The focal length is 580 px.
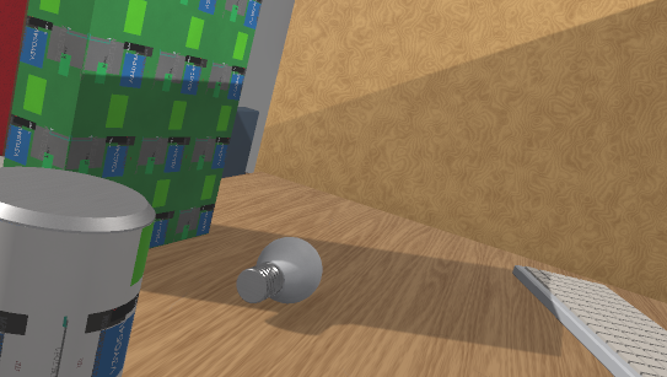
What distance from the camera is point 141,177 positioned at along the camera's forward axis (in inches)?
18.47

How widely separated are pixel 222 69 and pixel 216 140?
0.222 feet

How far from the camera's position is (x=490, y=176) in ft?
2.815

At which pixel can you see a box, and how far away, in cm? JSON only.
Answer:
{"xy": [135, 53], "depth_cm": 42.1}

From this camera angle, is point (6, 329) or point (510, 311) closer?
point (6, 329)

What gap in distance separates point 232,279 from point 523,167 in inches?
20.41

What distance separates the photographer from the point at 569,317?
58.1cm

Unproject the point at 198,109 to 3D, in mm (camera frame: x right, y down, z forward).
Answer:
(-117, -68, 508)

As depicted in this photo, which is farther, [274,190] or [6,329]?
[274,190]

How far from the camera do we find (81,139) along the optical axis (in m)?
0.401

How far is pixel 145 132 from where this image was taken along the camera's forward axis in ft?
1.497

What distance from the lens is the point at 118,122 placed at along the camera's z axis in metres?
0.427

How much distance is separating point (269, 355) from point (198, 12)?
0.272 m

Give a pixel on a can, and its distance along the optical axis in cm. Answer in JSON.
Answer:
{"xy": [32, 318], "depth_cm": 21.8}

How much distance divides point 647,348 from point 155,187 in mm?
471

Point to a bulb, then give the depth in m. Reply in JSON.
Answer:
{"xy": [281, 273], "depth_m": 0.432}

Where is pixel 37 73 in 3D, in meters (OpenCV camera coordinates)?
(-0.198, -0.077, 0.399)

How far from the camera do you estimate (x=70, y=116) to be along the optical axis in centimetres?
39.1

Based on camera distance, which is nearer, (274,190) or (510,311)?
(510,311)

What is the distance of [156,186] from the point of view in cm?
48.9
